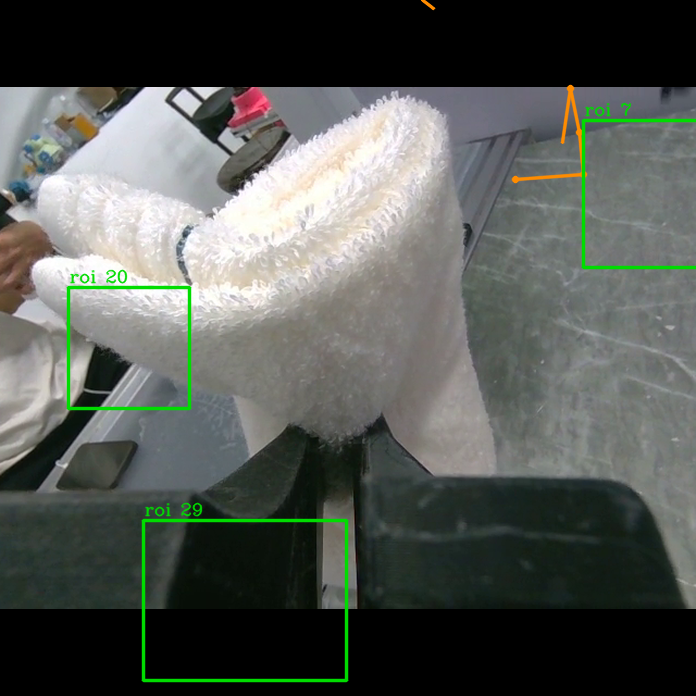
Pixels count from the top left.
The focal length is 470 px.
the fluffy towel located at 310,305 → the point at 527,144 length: 0.662 m
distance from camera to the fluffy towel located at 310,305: 0.085 m
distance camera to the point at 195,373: 0.095 m
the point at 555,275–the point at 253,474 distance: 0.456 m
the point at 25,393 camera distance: 0.917 m
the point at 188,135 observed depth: 2.788 m
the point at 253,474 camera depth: 0.082 m
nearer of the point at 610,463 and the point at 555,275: The point at 610,463
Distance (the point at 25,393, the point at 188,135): 2.321 m
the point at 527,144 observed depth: 0.633 m
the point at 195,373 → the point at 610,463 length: 0.333 m
